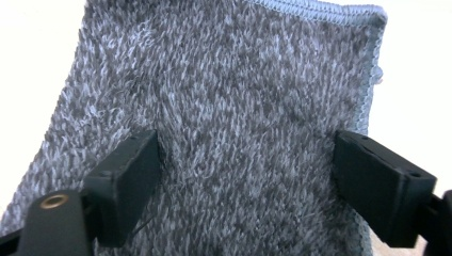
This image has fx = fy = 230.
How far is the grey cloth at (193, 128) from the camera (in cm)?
9.4
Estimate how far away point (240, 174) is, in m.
0.092
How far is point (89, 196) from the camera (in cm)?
6.1
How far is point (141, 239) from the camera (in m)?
0.086
